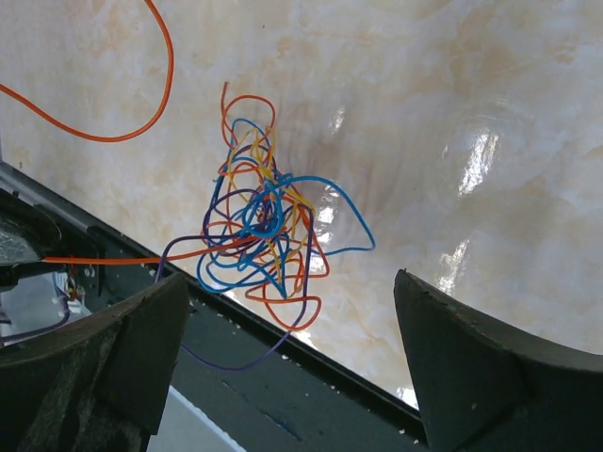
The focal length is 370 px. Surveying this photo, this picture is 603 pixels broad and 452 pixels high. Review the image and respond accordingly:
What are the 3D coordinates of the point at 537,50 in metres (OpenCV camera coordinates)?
(0.111, -0.084, 0.172)

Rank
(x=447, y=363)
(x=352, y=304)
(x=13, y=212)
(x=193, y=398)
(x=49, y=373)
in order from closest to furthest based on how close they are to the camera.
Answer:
(x=49, y=373), (x=447, y=363), (x=13, y=212), (x=352, y=304), (x=193, y=398)

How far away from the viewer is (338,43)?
0.755 feet

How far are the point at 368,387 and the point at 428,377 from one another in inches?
6.38

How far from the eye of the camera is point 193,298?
0.360 meters

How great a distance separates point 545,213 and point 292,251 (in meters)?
0.154

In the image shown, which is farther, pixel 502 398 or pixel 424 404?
pixel 424 404

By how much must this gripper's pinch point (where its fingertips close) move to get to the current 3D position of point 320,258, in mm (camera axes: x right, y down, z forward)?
(17, 1, 114)

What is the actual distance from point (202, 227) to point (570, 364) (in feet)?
1.008

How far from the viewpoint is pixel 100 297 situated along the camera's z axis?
1.521 ft

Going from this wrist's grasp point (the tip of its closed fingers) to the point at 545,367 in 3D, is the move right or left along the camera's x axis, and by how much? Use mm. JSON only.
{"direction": "right", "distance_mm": 44}

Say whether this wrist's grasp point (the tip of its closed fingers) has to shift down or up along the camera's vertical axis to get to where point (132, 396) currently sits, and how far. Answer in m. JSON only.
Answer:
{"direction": "down", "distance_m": 0.024}

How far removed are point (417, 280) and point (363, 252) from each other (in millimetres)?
110

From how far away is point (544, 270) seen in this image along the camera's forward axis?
0.184 m

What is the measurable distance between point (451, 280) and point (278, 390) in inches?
6.91

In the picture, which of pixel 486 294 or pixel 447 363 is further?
pixel 486 294

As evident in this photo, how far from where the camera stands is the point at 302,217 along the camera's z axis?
0.843ft

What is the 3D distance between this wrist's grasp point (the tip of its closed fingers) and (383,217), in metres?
0.102

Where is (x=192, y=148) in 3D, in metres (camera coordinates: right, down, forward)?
(-0.097, -0.072, 0.328)

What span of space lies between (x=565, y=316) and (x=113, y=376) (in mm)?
200

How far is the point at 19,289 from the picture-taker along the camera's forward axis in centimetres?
65.8

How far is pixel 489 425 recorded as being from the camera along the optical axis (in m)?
0.077

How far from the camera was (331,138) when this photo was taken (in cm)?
24.4

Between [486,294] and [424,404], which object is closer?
[424,404]

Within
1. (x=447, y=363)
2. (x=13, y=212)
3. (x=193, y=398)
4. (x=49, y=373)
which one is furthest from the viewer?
(x=193, y=398)

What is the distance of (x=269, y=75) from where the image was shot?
26.5cm

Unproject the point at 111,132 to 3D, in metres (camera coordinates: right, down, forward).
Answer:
(-0.209, -0.107, 0.403)
